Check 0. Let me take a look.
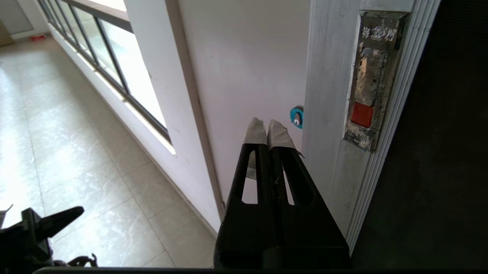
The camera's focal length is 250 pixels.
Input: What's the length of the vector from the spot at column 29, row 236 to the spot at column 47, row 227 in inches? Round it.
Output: 1 inch
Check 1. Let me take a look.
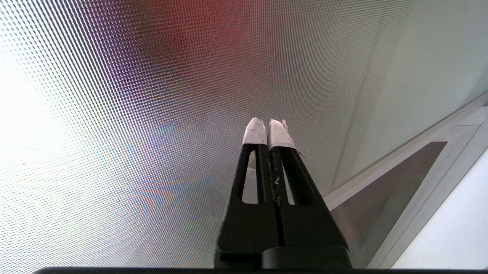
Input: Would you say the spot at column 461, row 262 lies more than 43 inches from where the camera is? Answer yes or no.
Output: no
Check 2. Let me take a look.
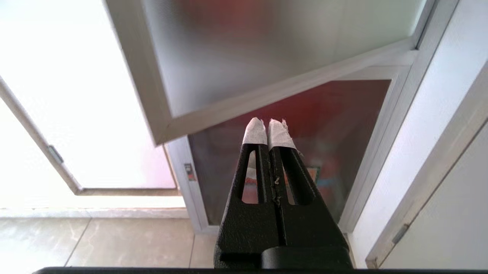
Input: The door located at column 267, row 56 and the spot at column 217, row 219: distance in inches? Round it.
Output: 33 inches
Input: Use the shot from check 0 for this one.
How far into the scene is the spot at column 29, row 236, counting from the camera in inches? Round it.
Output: 18 inches
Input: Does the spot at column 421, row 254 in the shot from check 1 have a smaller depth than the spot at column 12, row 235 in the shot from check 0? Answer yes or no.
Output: no
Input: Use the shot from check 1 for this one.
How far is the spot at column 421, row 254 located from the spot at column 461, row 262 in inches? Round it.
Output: 6 inches
